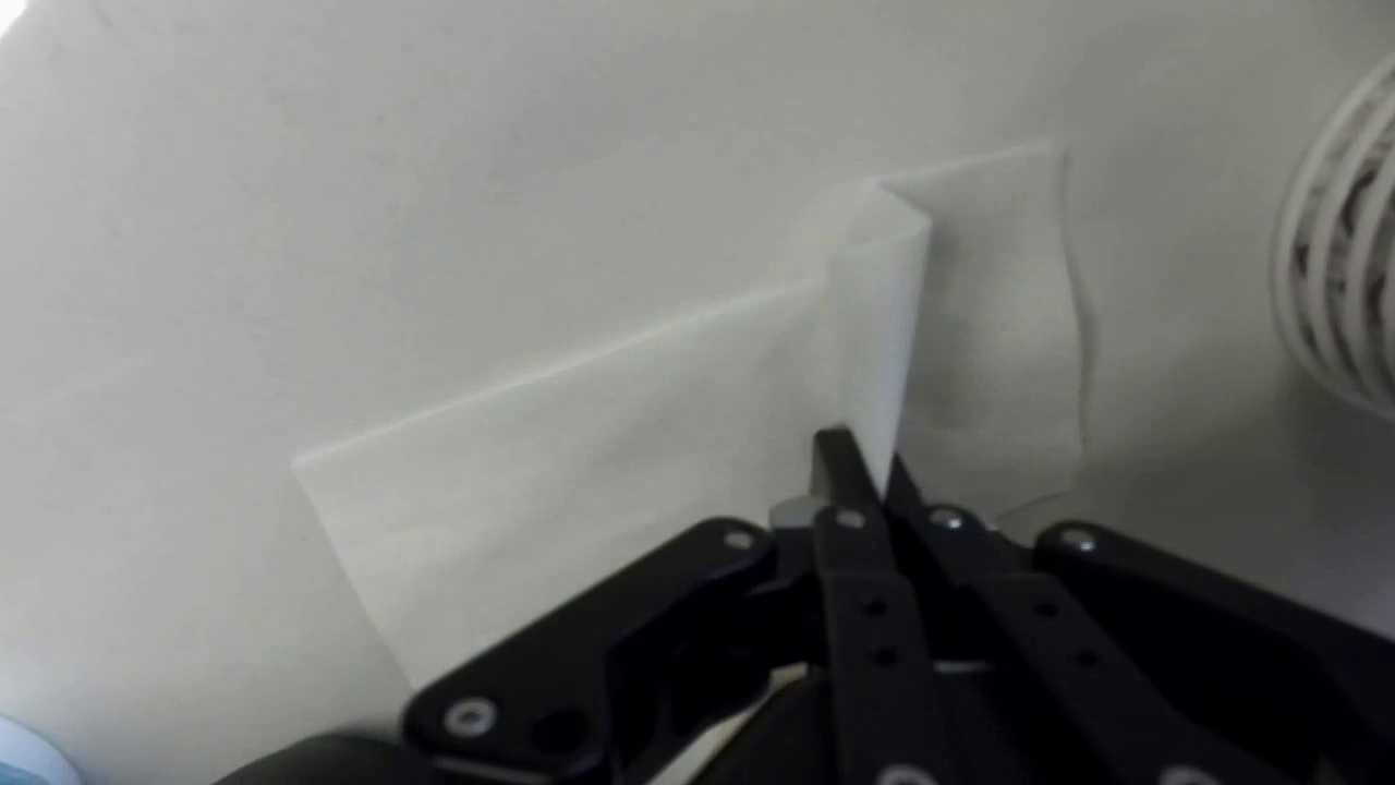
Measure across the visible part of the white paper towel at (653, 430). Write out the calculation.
Actual size ≈ 17.3 cm
Edge pixels: (327, 529), (1074, 304)
Size in pixels = √((1074 - 327)² + (529 - 304)²) = 780 px
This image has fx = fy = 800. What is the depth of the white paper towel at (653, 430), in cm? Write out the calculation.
Distance from the camera = focal length · actual size / size in pixels = 800 · 17.3 / 780 = 17.7 cm
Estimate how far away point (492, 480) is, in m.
0.18
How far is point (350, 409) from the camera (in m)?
0.17
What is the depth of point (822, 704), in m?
0.09
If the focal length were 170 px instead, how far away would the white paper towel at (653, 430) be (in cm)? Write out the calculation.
Distance from the camera = focal length · actual size / size in pixels = 170 · 17.3 / 780 = 3.8 cm
